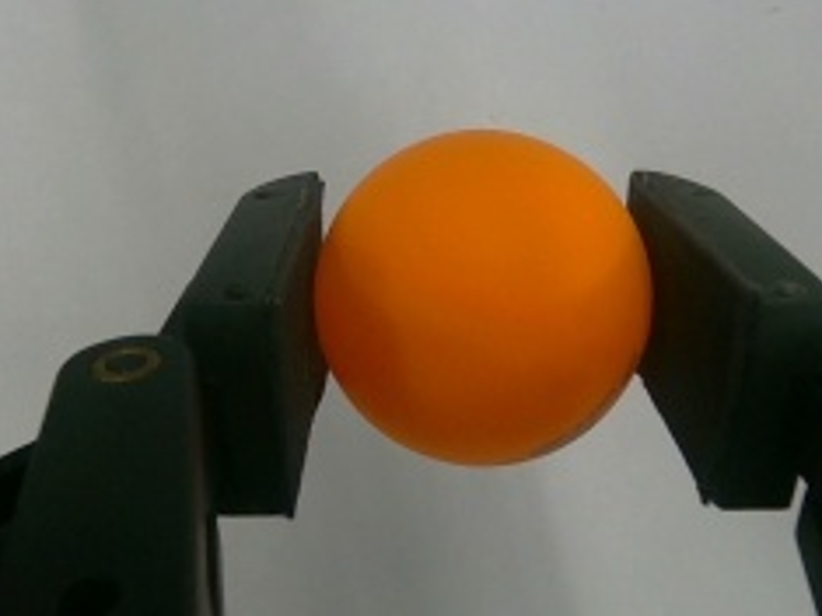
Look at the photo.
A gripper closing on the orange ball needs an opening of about 0.041 meters.
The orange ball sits 0.088 meters from the camera.
